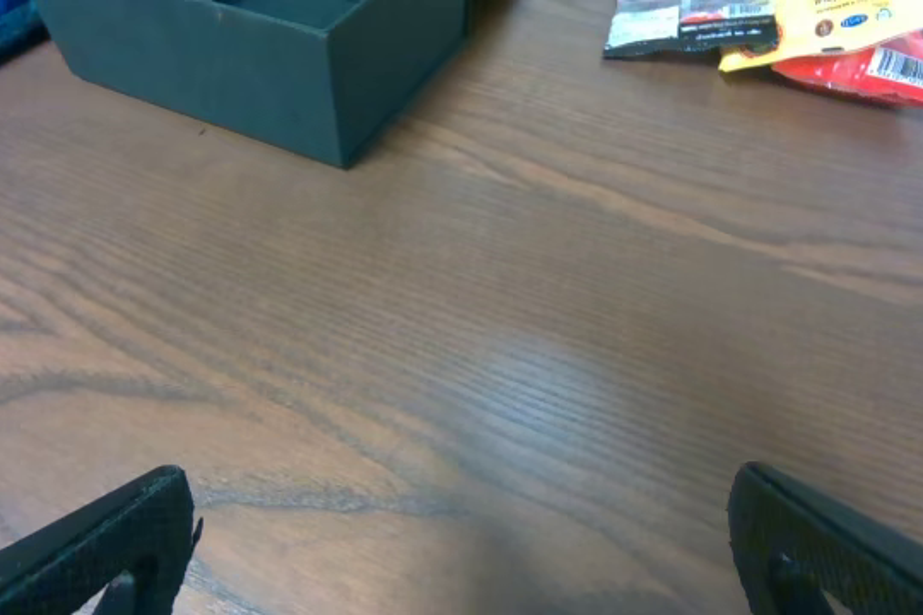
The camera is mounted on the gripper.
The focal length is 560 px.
### If a laser dot intended for the red snack packet at (889, 74) fell on the Oreo packet at (681, 31), would the dot be off to the right or left of where it should be?
left

### Counting the yellow packet at (828, 26) and the Oreo packet at (681, 31), how many lie further right in the image than the Oreo packet at (681, 31): none or one?
one

